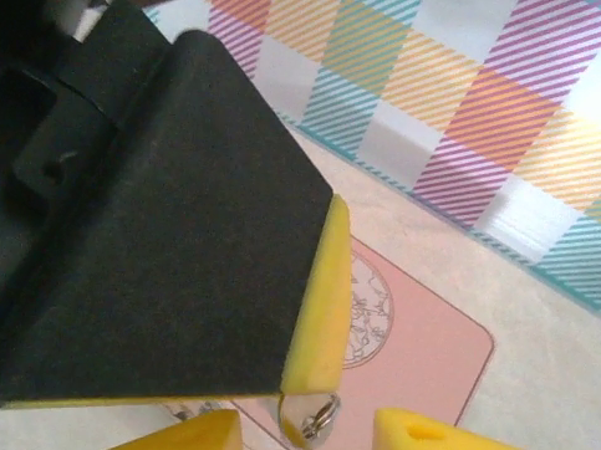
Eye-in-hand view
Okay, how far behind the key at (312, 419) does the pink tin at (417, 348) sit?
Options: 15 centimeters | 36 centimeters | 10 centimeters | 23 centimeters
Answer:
23 centimeters
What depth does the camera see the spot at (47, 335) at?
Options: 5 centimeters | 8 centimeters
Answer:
5 centimeters
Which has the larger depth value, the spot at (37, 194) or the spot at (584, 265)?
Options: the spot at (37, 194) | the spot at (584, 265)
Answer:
the spot at (584, 265)
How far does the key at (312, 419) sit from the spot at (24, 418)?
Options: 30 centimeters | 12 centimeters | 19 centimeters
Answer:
30 centimeters
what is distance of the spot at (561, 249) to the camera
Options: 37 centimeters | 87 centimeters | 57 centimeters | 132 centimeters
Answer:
57 centimeters
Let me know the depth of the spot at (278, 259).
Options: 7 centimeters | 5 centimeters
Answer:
7 centimeters
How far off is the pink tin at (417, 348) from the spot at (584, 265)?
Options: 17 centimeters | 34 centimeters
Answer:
34 centimeters
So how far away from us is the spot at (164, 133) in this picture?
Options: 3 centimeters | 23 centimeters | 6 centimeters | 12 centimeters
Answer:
6 centimeters
